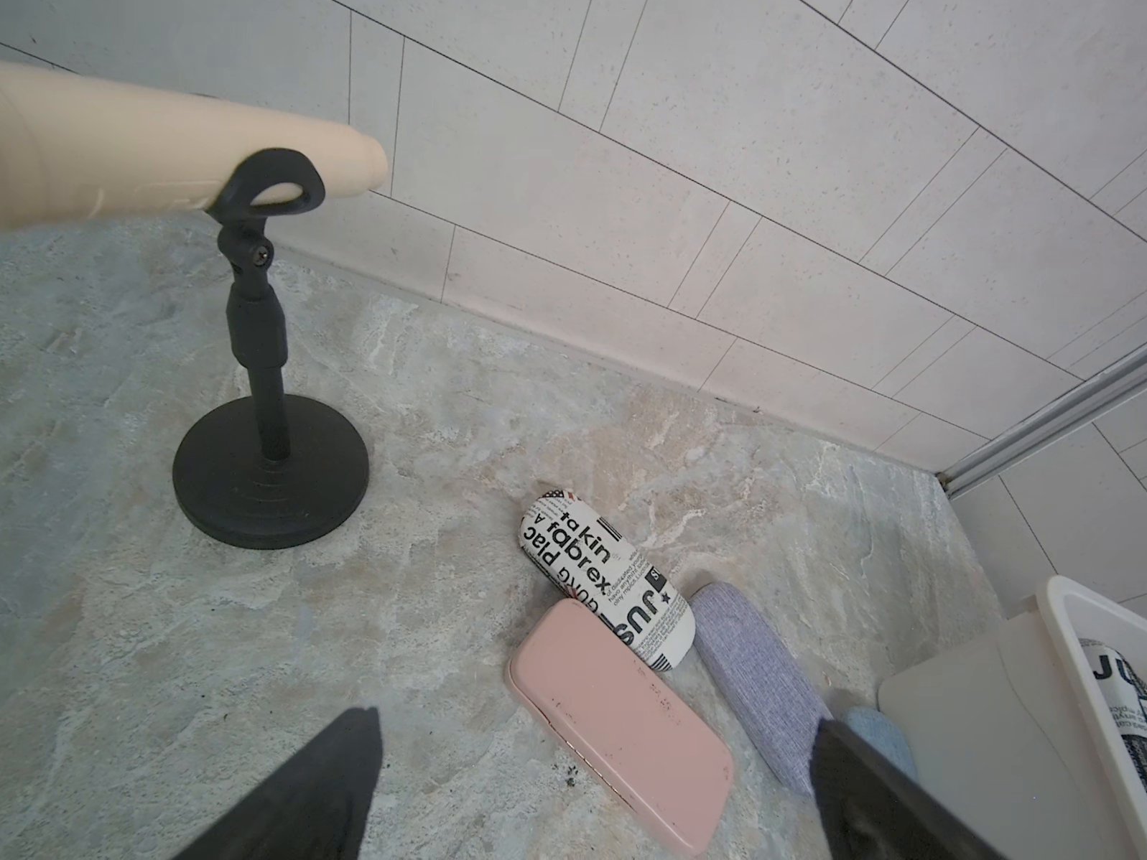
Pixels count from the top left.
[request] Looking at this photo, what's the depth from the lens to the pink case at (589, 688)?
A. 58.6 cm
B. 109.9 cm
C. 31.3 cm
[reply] C
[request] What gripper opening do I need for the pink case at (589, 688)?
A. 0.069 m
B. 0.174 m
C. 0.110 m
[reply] A
